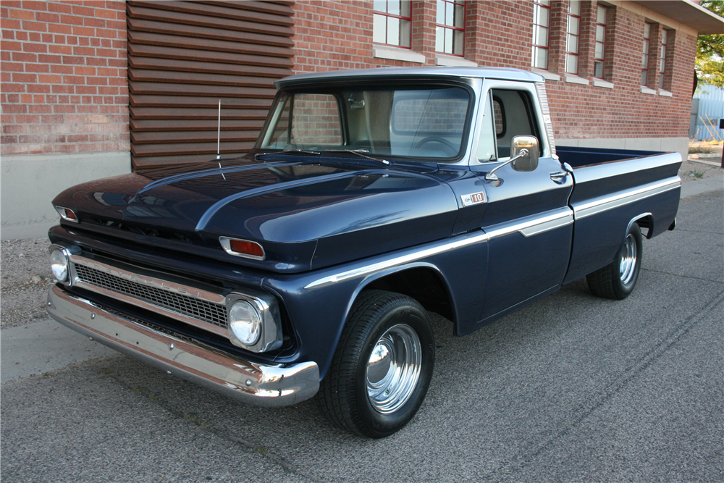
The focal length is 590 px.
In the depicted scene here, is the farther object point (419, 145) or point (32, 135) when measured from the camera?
point (32, 135)

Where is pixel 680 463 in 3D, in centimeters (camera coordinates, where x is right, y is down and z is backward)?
(143, 100, -264)

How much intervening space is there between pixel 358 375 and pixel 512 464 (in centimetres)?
80

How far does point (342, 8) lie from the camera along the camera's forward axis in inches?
318

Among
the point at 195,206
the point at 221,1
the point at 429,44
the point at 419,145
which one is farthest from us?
the point at 429,44

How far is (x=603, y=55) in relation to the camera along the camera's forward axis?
14977mm

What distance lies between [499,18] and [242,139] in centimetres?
597

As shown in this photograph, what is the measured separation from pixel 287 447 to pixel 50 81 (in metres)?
4.53

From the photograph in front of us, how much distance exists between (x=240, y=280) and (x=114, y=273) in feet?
2.77

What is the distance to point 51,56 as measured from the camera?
5.50 metres

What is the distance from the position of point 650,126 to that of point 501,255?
52.8ft

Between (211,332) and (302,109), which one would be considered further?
(302,109)

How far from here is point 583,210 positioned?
4.10m

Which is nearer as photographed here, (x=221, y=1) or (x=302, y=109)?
(x=302, y=109)

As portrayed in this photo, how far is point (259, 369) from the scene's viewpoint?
90.5 inches

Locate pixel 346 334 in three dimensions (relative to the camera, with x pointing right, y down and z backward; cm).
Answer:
(-7, 41, -256)

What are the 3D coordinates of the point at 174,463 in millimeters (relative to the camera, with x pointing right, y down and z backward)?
(-820, 974, -2576)

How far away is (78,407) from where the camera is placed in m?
3.09

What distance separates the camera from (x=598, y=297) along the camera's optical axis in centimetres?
514

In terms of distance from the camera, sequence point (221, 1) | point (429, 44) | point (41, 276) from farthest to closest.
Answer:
point (429, 44)
point (221, 1)
point (41, 276)

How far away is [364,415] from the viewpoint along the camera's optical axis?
264 cm

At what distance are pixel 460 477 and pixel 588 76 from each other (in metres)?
13.1

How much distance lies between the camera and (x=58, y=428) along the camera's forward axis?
288 centimetres
